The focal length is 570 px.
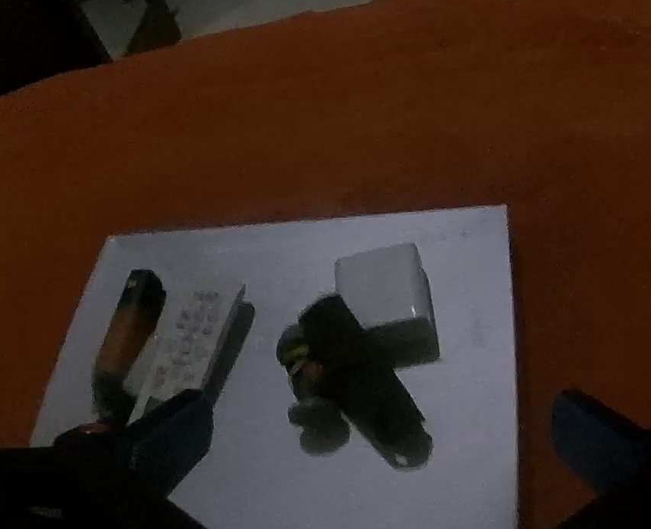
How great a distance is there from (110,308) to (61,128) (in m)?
0.419

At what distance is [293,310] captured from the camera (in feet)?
1.335

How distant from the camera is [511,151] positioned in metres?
0.468

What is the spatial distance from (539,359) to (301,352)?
0.511 ft

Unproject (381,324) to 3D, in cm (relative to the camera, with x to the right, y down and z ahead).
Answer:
(3.4, 3.6, 34.7)

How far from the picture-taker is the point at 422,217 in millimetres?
423

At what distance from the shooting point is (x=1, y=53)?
4.240 feet

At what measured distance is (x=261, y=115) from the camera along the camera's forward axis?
0.612 m

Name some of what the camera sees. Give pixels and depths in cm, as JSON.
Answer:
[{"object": "amber tube", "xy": [133, 330], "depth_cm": 43.3}, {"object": "white sheet", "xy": [461, 481], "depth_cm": 30.8}]

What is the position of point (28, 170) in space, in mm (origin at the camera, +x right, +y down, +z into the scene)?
(-419, -129, 722)

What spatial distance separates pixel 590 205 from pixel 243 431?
1.005 feet

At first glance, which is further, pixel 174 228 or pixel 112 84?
pixel 112 84

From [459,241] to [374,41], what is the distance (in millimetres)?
337

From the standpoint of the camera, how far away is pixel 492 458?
31.1 cm

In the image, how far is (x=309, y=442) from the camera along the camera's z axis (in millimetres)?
349

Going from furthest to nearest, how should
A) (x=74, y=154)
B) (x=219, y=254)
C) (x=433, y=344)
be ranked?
1. (x=74, y=154)
2. (x=219, y=254)
3. (x=433, y=344)

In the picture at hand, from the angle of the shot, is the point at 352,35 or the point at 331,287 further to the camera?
the point at 352,35

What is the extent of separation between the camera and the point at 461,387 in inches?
13.36
